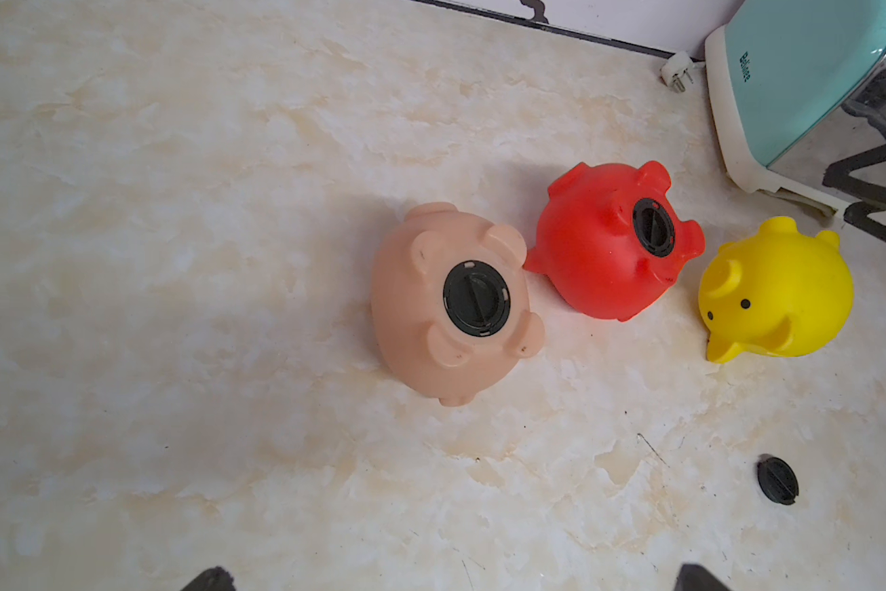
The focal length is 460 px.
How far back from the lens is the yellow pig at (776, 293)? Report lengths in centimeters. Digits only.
36.2
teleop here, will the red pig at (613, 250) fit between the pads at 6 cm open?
no
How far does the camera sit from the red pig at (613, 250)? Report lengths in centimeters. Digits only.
32.4
